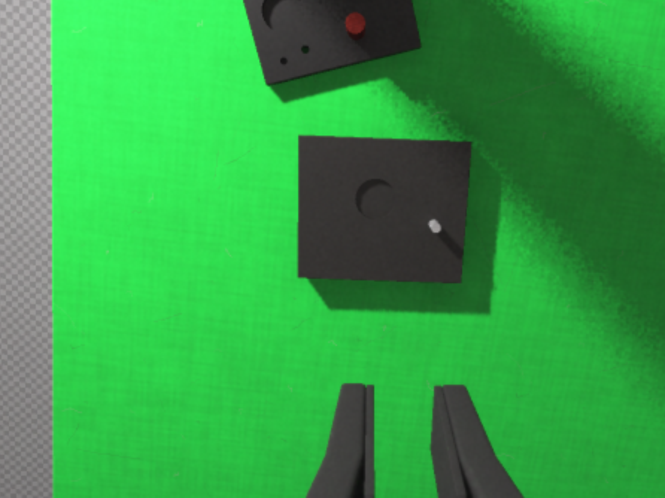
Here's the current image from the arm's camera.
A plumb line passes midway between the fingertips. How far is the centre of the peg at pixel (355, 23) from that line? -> 5.3 inches.
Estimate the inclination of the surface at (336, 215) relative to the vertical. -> 90 degrees.
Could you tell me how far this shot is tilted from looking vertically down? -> 14 degrees.
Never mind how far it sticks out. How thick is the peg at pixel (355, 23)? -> 0.4 inches.
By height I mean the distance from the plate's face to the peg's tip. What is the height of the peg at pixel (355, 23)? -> 0.8 inches.
